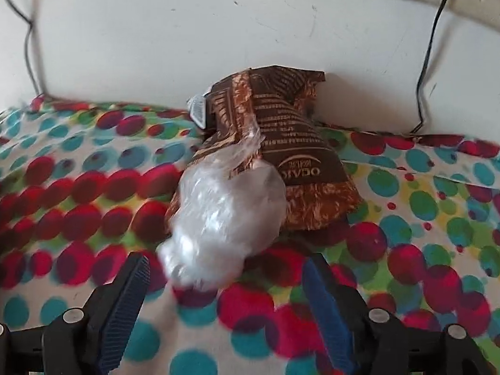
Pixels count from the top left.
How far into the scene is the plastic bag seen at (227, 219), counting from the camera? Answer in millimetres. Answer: 116 mm from the camera.
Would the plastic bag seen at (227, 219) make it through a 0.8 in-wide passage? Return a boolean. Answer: False
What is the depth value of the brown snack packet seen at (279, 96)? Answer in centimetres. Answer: Roughly 16 cm.
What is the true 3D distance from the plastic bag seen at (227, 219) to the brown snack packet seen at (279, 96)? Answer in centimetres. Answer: Straight line: 9 cm.
